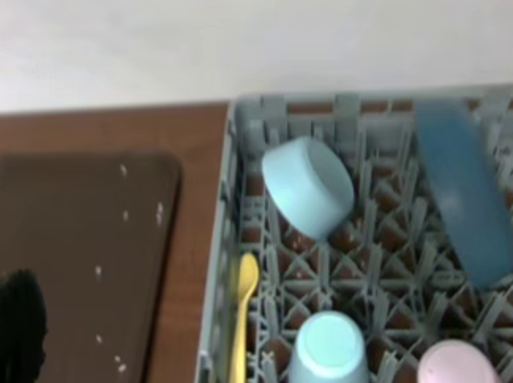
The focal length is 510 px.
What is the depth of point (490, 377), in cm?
38.8
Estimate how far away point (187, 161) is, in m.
0.716
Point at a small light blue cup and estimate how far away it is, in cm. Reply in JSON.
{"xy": [327, 375], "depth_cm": 41.3}
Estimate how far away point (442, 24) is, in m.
0.702
